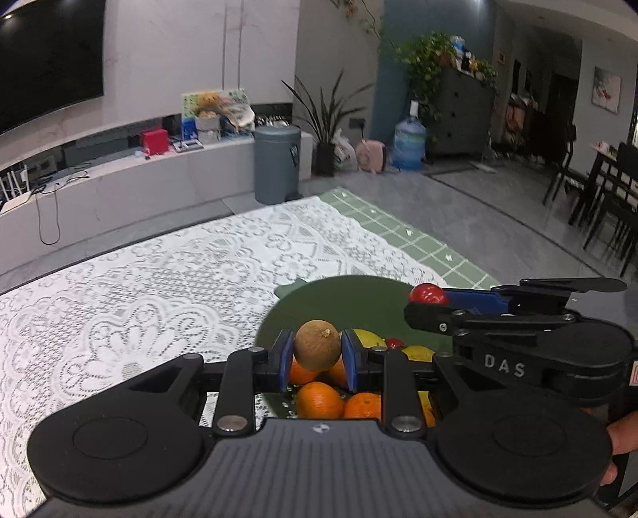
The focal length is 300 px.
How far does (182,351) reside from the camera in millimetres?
302

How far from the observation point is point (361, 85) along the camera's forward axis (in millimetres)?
1966

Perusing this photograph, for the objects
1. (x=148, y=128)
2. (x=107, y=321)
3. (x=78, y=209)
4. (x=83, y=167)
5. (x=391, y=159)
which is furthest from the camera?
(x=391, y=159)

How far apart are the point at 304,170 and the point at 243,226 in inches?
54.76

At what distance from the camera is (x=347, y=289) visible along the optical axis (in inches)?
12.00

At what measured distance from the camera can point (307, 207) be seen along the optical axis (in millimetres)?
612

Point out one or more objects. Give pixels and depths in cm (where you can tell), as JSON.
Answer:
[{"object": "green bowl", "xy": [339, 295], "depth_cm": 30.4}, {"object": "grey bin", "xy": [277, 163], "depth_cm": 144.2}, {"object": "lace tablecloth", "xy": [160, 287]}]

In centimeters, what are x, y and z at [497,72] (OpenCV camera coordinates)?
(243.5, -266.1, 287.8)

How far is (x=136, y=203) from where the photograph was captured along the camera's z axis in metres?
1.282

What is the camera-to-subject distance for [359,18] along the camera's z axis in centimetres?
160.8

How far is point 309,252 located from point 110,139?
1.537m

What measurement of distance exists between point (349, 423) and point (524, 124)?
5503 millimetres

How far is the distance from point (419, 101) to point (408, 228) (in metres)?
2.164

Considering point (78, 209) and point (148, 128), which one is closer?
point (78, 209)

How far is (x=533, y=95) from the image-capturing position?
353.1cm

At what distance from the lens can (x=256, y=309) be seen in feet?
1.203

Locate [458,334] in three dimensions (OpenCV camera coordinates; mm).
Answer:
(67, 33, 131)

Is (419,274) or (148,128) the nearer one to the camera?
(419,274)
